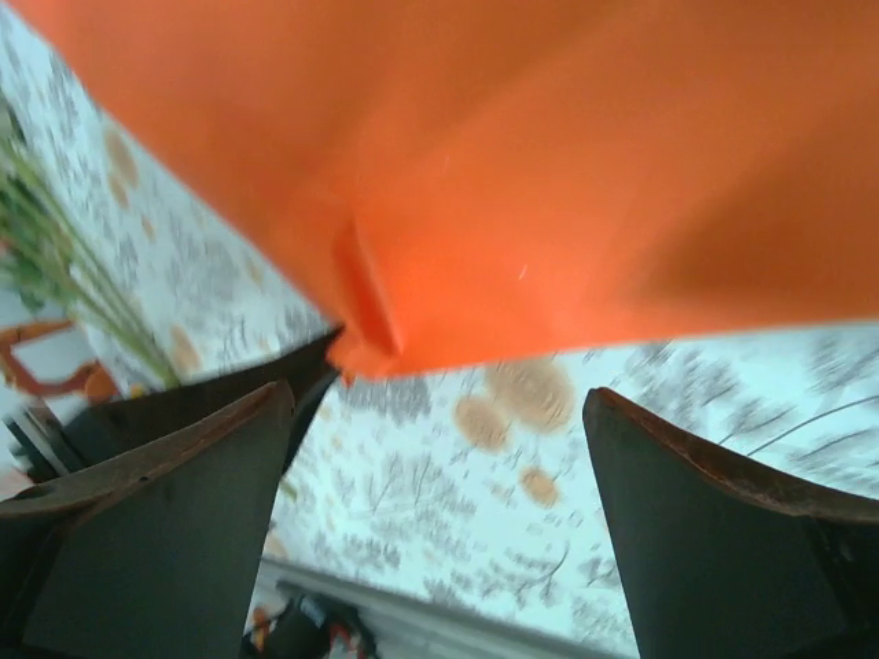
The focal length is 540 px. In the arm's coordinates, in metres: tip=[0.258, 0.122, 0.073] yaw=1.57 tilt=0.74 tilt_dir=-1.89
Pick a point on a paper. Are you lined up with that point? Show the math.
Paper: pixel (550, 180)
Spot straight below the gripper: (552, 303)
Gap right in the picture ~ -0.007 m
Gap up in the picture ~ 0.042 m
Picture right, in the arm's axes = (cos(yaw), sin(yaw)) = (cos(1.57), sin(1.57)) = (0.001, 1.000)
Picture up, in the arm's axes = (-sin(yaw), cos(yaw)) = (-1.000, 0.001)
Move = gap right * picture right + gap up * picture up = -0.007 * (0.001, 1.000) + 0.042 * (-1.000, 0.001) = (-0.042, -0.007) m
New position = tip + move = (0.258, 0.122) + (-0.042, -0.007) = (0.216, 0.115) m
Distance to move = sqrt((-0.042)**2 + (-0.007)**2) = 0.043 m
Lined up (within 0.02 m)? 0.043 >= 0.02, so no
